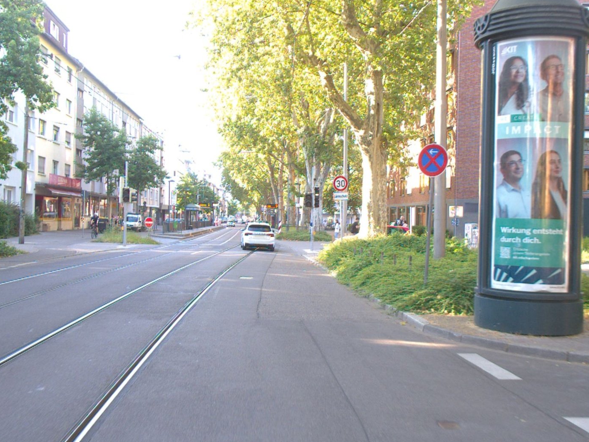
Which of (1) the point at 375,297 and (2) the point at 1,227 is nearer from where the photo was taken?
(1) the point at 375,297

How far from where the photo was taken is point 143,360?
757 cm

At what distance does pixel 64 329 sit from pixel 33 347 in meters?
1.40

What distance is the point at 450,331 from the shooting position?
401 inches

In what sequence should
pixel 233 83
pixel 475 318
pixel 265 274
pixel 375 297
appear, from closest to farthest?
pixel 475 318, pixel 375 297, pixel 265 274, pixel 233 83

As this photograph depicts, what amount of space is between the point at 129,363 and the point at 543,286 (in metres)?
5.76

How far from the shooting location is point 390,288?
1364 centimetres

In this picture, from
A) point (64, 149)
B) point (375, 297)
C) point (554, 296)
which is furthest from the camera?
point (64, 149)

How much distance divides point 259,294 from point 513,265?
615cm

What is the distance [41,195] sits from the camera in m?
55.1

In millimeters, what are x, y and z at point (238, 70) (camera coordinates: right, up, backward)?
(-2135, 5505, -26389)

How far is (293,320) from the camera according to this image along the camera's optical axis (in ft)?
36.2

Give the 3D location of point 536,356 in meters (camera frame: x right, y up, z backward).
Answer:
(3.03, -1.61, -8.70)

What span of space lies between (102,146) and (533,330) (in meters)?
53.4

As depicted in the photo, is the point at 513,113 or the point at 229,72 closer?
the point at 513,113

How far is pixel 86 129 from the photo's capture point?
226 feet

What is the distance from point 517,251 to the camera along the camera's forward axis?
9.79 meters

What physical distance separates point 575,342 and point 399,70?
1951 centimetres

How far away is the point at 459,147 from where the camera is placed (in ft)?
182

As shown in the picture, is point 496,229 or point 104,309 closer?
point 496,229

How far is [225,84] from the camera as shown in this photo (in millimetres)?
32214

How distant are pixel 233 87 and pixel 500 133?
19.8 metres

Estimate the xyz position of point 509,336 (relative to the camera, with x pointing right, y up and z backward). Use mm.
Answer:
(2922, -1501, -9455)
